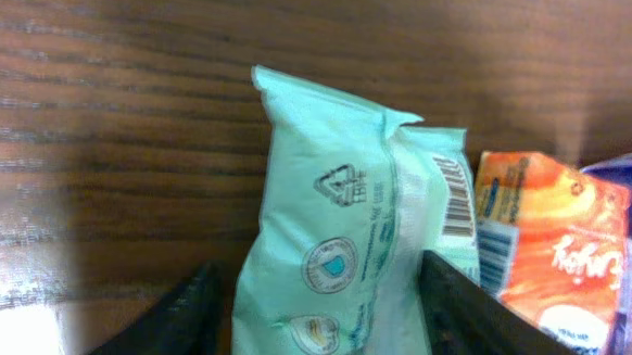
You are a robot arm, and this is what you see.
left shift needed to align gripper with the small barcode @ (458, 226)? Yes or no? no
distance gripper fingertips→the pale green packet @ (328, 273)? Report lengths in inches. 0.8
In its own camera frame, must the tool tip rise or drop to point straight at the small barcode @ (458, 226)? up
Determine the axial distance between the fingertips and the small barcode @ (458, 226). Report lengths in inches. 0.4
